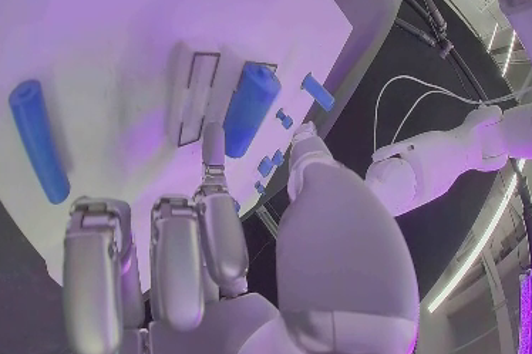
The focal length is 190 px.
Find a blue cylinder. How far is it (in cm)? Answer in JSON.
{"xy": [258, 88], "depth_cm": 11.6}
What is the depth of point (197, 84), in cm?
10.4
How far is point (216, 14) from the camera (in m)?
0.094
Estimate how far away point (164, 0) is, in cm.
6.9
